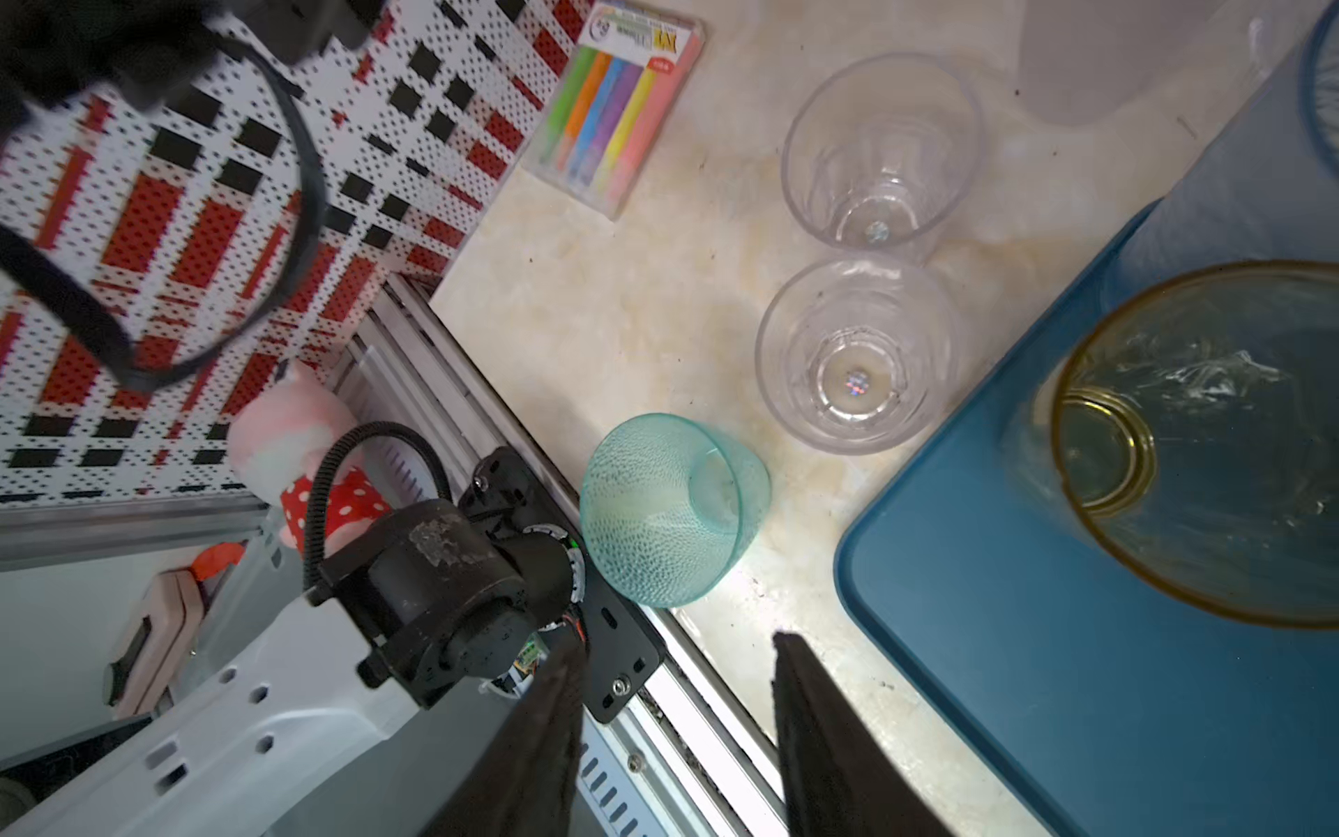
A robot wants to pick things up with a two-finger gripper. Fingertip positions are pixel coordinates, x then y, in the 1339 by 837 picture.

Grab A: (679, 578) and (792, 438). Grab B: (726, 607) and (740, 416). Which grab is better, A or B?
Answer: B

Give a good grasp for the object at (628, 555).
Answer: [[665, 409], [697, 604]]

